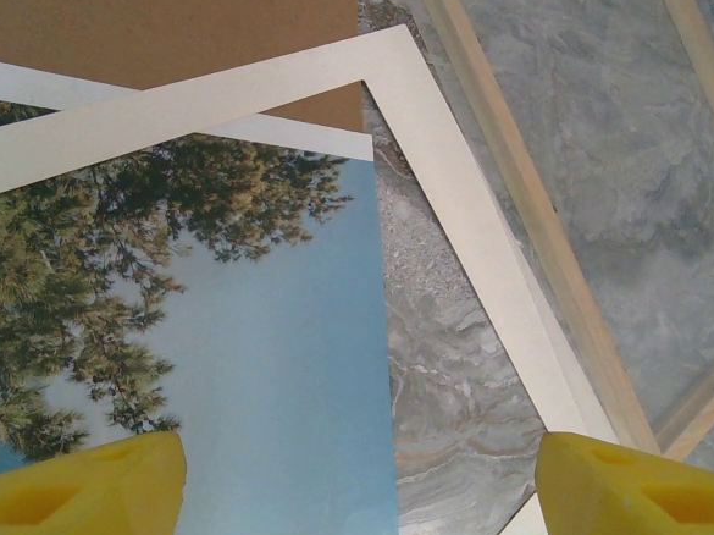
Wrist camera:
In the end effector's frame, what is the left/right and up/down move toward the white margin at 1,159 (millimetres)? Roughly is fine. -> left by 140 mm, up by 34 mm
Lateral shift needed to align the end effector with the brown backing board at 137,37 (millimetres)? Roughly is fine. -> left by 103 mm
What's the depth to the white margin at 1,159 (millimetres)? Roughly is fine. -> 184 mm
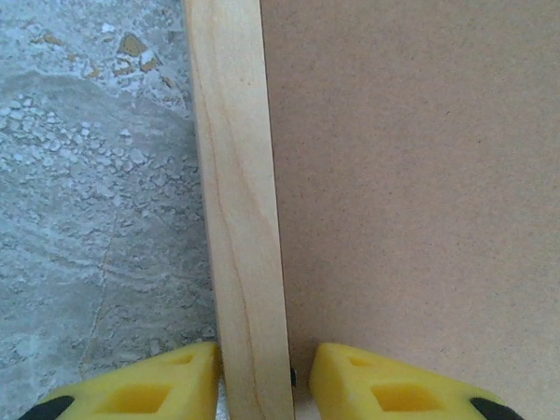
In the end effector's frame, what is the left/right and up/down move toward the brown backing board at 415,109 (millimetres)? Roughly is fine. -> right by 38 mm, up by 57 mm
What's the depth to the brown backing board at 415,109 (millimetres)? Roughly is fine. -> 97 mm
